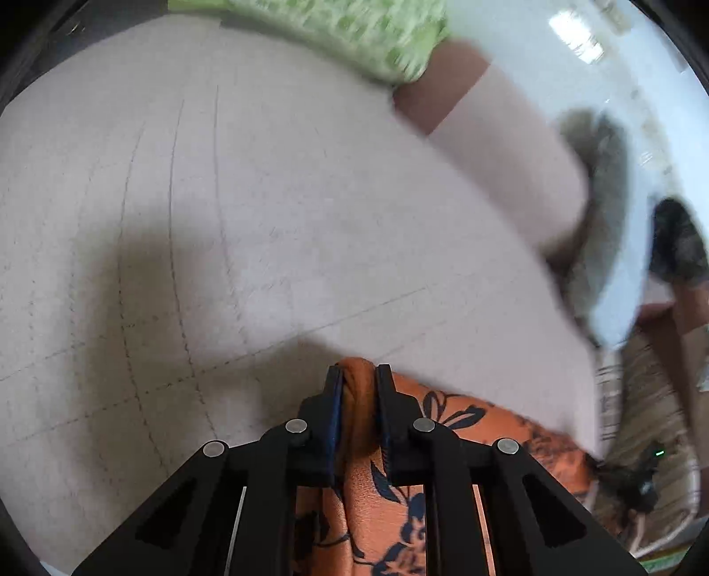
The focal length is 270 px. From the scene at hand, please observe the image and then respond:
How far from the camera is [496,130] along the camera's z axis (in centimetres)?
34.9

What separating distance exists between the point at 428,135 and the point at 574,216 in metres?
0.341

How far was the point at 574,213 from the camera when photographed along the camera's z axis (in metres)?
0.404

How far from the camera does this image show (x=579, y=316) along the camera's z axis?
1.471ft

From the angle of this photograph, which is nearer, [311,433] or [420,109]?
[311,433]

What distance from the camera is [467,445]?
6.8 centimetres

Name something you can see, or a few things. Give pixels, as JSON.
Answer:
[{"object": "orange floral garment", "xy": [465, 421]}]

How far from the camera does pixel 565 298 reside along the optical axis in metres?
0.487

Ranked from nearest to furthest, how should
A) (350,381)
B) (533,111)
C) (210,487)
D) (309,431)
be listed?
1. (210,487)
2. (309,431)
3. (350,381)
4. (533,111)

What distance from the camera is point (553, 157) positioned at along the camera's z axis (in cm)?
35.9

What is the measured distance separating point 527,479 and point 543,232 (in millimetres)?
541

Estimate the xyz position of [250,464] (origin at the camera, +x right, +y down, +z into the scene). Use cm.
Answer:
(-2.9, 4.4, 6.0)

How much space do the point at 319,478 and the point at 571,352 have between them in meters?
0.528

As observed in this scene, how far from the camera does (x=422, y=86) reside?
339mm

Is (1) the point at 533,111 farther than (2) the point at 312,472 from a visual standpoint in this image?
Yes

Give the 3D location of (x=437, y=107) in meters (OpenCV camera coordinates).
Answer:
(0.131, -0.318, 0.350)

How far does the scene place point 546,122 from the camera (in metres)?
0.337
